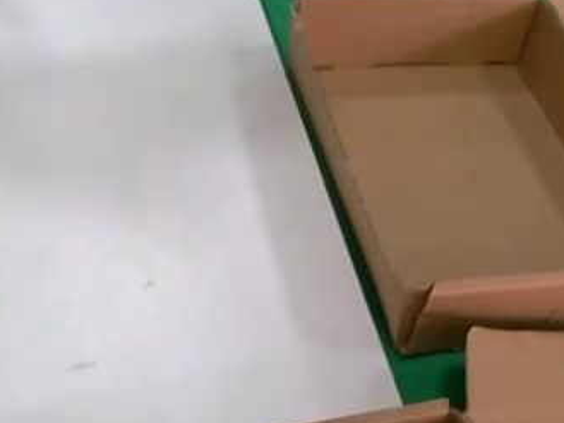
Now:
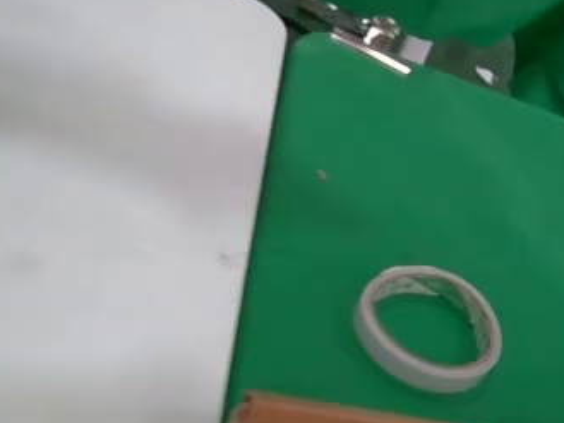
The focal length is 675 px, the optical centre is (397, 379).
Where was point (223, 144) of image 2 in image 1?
out of view
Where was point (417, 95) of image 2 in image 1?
out of view
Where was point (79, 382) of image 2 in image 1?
[171, 41]
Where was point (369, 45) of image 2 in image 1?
out of view
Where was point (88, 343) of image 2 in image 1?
[163, 19]
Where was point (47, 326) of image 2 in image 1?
[130, 13]
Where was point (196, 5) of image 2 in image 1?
out of view
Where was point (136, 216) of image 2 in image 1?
out of view
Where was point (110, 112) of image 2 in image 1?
out of view
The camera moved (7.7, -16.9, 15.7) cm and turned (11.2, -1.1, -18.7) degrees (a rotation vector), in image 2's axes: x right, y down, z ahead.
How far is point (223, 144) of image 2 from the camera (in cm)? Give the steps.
Match in image 1: out of view, so can't triangulate
Estimated depth ≈ 45.7 cm
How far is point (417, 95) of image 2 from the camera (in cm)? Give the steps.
Match in image 1: out of view, so can't triangulate
Estimated depth ≈ 59.1 cm
